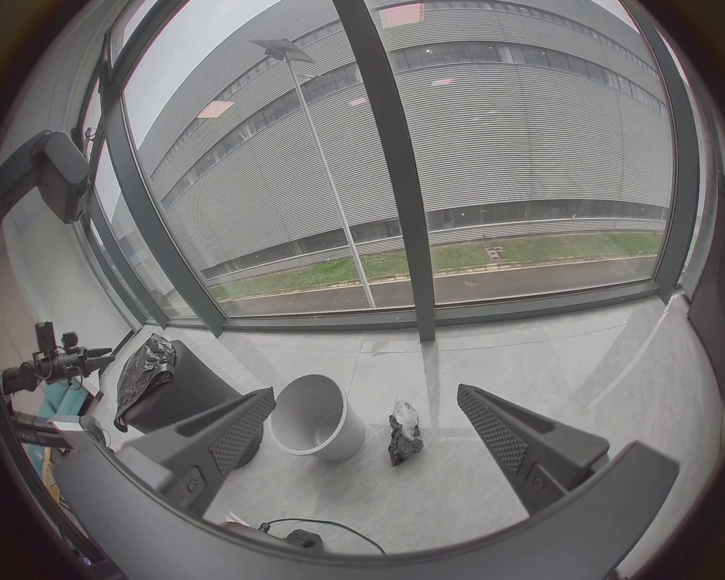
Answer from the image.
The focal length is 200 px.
### what is distance between the spot at x=206, y=263 and the spot at x=408, y=348
Report lengths in inches. Return JSON.
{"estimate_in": 50.0}

### Which is at less depth: the spot at x=206, y=263 or the spot at x=253, y=320? Return JSON.
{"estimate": "spot at x=206, y=263"}

### Can you tell me whether the spot at x=408, y=348 or the spot at x=262, y=360 is closer to the camera? Return JSON.
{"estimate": "spot at x=408, y=348"}

### For this image, determine the depth of the spot at x=276, y=205. Report lengths in inches. Return JSON.
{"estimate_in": 28.6}

### Is the spot at x=434, y=273 out past 56 inches from the camera? Return JSON.
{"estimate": false}

### Is the spot at x=244, y=236 less than 80 inches away from where the picture was taken? Return JSON.
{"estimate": true}

